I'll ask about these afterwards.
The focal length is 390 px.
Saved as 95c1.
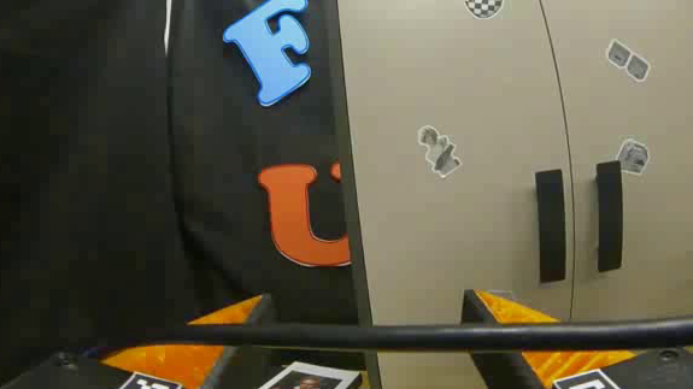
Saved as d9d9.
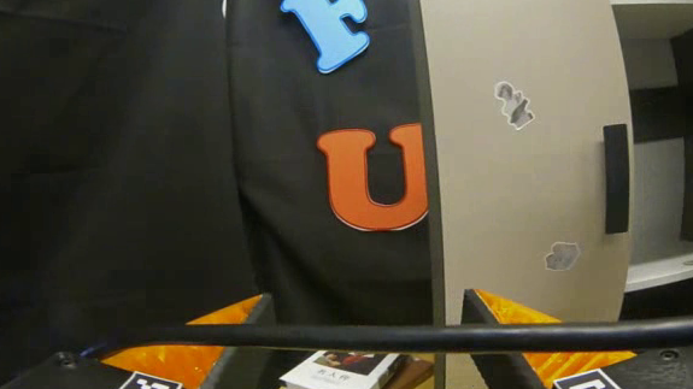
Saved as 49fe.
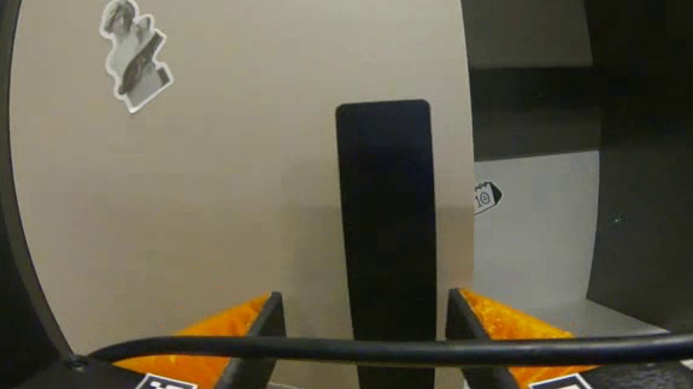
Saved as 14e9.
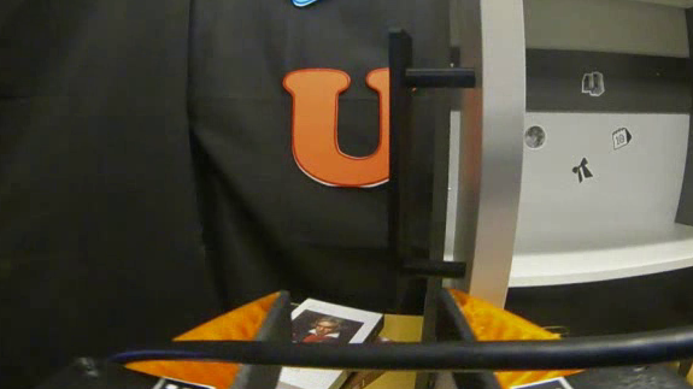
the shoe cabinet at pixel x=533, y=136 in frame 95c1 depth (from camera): 38.8cm
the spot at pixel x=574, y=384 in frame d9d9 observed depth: 6.5cm
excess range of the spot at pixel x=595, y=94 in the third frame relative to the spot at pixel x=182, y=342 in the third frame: 32.1cm
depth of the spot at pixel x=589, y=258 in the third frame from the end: 42.5cm
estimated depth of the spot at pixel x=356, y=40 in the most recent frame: 82.5cm
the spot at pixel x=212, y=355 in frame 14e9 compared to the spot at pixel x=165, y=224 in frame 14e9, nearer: The spot at pixel x=212, y=355 in frame 14e9
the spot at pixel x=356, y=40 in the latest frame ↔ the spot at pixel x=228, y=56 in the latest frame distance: 31.9cm
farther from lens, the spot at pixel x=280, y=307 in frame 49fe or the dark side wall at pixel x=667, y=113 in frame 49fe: The dark side wall at pixel x=667, y=113 in frame 49fe
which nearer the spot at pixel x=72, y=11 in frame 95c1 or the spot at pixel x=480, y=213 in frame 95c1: The spot at pixel x=480, y=213 in frame 95c1
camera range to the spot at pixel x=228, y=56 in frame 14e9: 85.5cm
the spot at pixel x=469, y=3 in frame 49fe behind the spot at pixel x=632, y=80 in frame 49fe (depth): 6.6cm
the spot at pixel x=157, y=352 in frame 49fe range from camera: 8.5cm
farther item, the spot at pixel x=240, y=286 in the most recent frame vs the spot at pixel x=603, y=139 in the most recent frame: The spot at pixel x=240, y=286 in the most recent frame
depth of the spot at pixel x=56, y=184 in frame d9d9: 60.2cm
